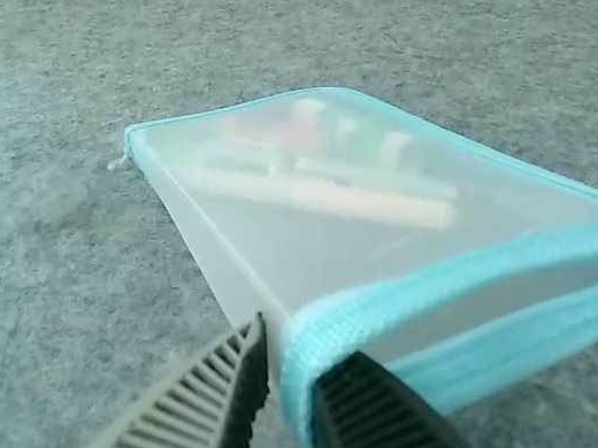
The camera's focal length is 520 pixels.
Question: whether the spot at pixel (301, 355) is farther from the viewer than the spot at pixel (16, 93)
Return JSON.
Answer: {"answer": false}

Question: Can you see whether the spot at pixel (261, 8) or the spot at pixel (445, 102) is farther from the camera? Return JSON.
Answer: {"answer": "spot at pixel (261, 8)"}

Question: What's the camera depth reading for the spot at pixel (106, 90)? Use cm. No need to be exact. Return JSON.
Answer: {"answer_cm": 32}

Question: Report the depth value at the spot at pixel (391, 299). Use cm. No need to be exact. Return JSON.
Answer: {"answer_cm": 11}

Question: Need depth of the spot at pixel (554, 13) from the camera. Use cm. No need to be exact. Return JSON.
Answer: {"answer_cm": 36}

